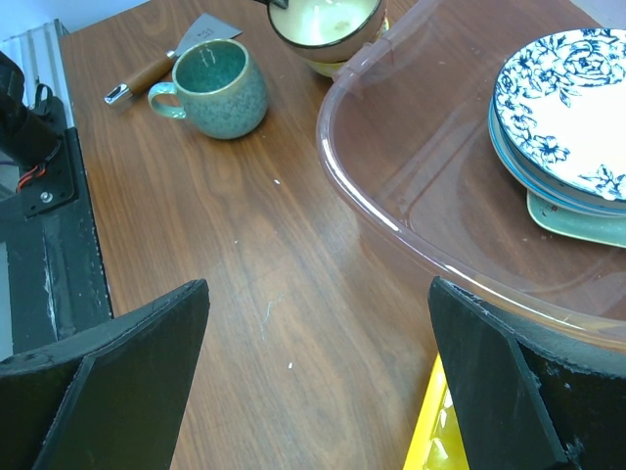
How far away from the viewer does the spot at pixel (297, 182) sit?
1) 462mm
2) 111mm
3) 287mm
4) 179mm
1
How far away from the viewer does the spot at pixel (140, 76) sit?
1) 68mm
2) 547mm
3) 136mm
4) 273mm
2
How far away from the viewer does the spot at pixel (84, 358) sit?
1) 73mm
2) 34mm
1
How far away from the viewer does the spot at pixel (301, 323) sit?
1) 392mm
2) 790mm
1
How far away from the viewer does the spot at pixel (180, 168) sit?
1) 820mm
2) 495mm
2
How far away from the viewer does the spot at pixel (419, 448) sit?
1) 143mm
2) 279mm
2
